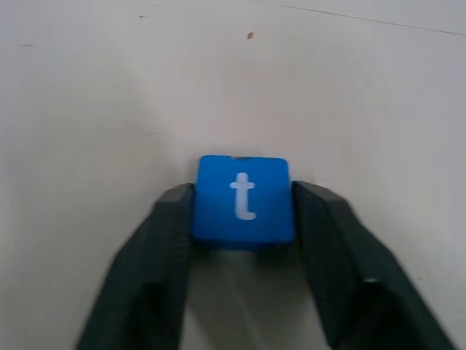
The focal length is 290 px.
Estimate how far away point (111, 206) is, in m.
0.107
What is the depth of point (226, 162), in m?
0.107
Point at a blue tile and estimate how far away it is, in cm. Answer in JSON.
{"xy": [242, 199], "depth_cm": 9.6}
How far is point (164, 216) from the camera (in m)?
0.075
